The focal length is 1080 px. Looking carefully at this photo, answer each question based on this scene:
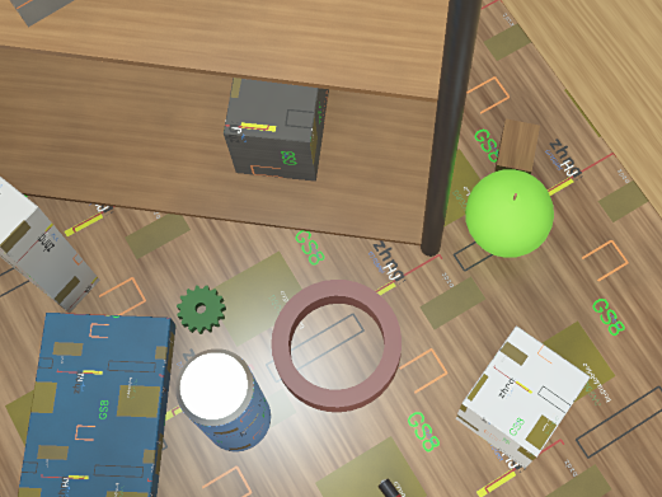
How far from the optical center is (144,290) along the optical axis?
90.2 centimetres

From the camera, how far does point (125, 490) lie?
826 millimetres

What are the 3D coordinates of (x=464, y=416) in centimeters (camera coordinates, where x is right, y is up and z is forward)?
(10.2, -12.9, 82.5)

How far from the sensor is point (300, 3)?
66.5 centimetres

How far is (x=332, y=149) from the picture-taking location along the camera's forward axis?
929mm

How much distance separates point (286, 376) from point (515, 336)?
0.182 metres

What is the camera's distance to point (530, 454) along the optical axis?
0.784m

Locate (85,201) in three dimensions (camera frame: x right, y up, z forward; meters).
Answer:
(-0.207, 0.040, 0.924)

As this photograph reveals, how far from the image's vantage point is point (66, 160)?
936 mm

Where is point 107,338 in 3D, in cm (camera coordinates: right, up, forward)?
(-17.6, -7.1, 86.4)

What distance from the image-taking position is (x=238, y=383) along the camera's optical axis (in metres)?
0.738

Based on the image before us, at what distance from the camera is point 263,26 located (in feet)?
2.167

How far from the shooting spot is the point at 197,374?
2.431 feet
